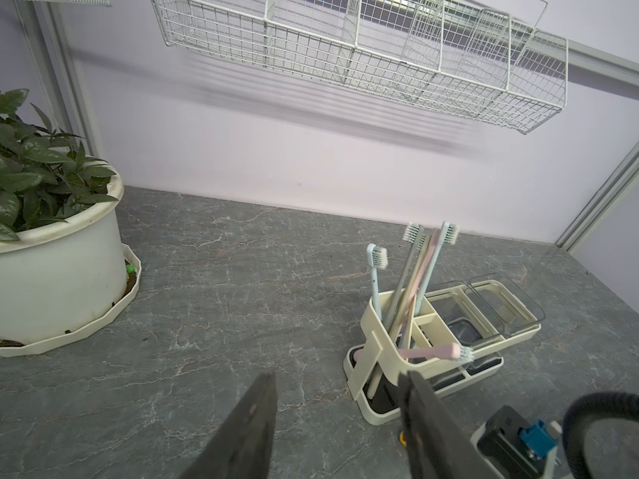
line length the holder at (x=382, y=335) to the round white pot at (x=28, y=266) = 12.4 inches.
the holder at (x=382, y=335) distance from viewpoint = 10.1 inches.
Euclidean distance point (x=505, y=182) to point (x=582, y=148) = 7.2 inches.
point (x=144, y=250) distance from point (x=331, y=141) = 15.0 inches.
